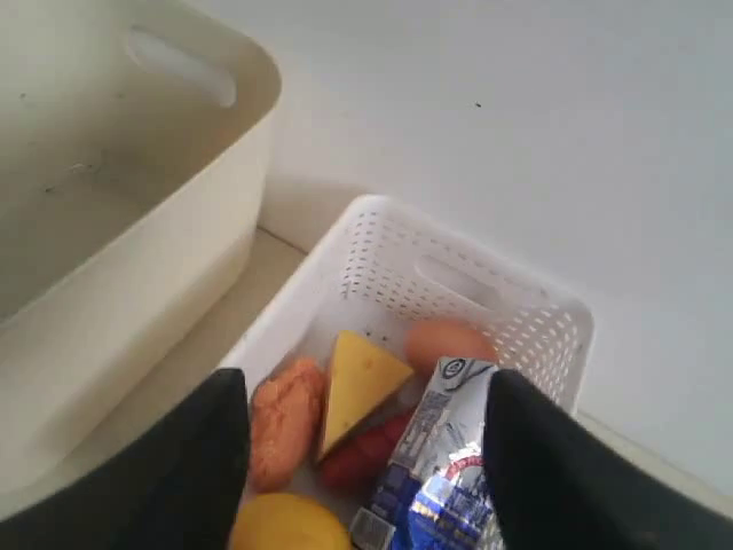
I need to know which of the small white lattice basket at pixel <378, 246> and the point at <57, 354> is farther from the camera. the small white lattice basket at pixel <378, 246>
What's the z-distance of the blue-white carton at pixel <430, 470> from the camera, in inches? 9.9 inches
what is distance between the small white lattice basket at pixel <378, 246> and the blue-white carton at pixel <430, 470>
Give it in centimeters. 13.6 centimeters
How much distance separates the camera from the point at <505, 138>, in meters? 0.265 meters
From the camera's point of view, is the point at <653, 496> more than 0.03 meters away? yes
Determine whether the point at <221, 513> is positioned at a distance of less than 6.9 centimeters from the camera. no
